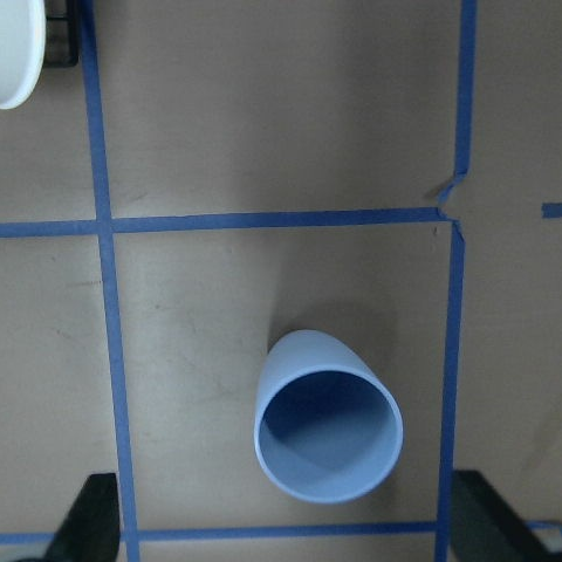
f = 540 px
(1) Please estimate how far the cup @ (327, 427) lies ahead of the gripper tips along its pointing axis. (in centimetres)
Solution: 19.4
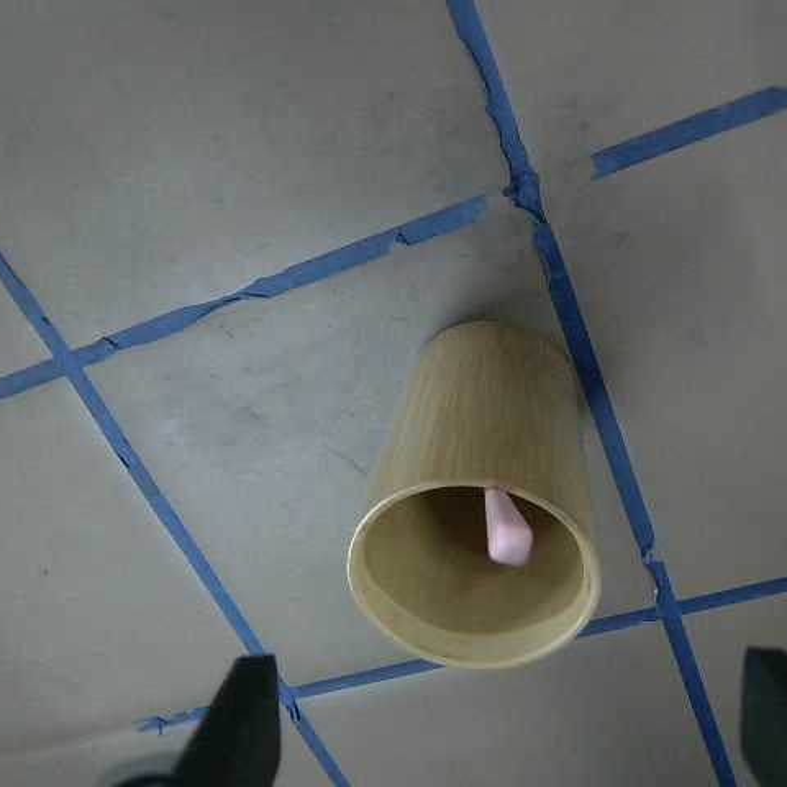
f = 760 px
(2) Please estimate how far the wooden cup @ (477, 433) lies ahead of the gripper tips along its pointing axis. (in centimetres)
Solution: 9.9
